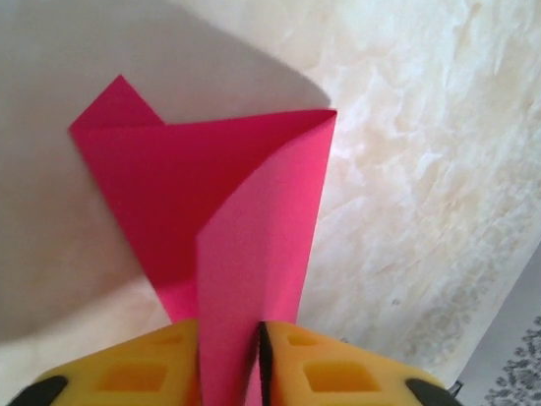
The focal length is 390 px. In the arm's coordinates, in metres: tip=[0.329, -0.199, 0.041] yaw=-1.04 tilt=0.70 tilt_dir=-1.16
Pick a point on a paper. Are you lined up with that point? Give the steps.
Paper: at (157, 171)
Going straight down, the gripper lands at: (236, 338)
Gap right in the picture: about -0.006 m
Gap up in the picture: about 0.038 m
Picture right, in the arm's axes = (cos(yaw), sin(yaw)) = (cos(-1.04), sin(-1.04)) = (0.506, -0.862)
Picture up, in the arm's axes = (-sin(yaw), cos(yaw)) = (0.862, 0.506)
Move = gap right * picture right + gap up * picture up = -0.006 * (0.506, -0.862) + 0.038 * (0.862, 0.506) = (0.030, 0.024) m
New position = tip + move = (0.329, -0.199) + (0.030, 0.024) = (0.359, -0.175) m
Distance to move = sqrt(0.030^2 + 0.024^2) = 0.038 m
Lined up (within 0.02 m)? 0.038 >= 0.02, so no
